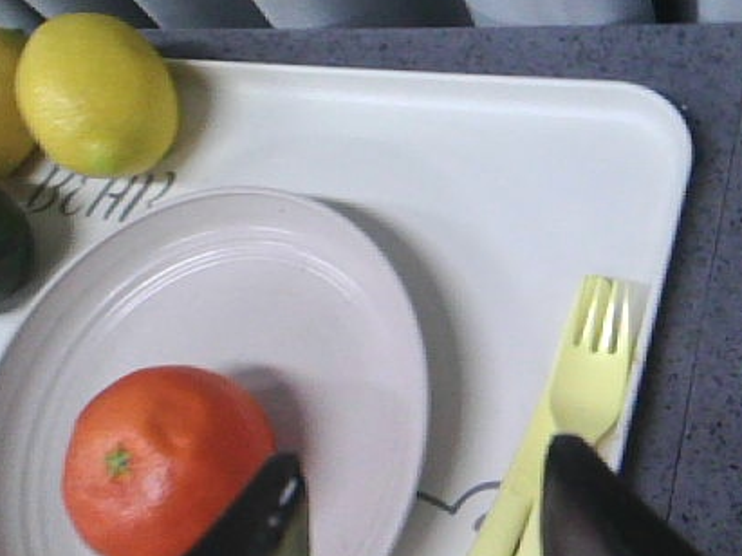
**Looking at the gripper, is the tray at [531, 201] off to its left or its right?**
right

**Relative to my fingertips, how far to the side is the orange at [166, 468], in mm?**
left 80

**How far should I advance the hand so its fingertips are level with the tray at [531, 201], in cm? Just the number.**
22.0

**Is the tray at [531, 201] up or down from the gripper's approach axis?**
down

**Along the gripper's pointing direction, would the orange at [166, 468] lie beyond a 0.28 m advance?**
nope

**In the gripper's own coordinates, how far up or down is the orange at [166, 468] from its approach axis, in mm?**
down 82

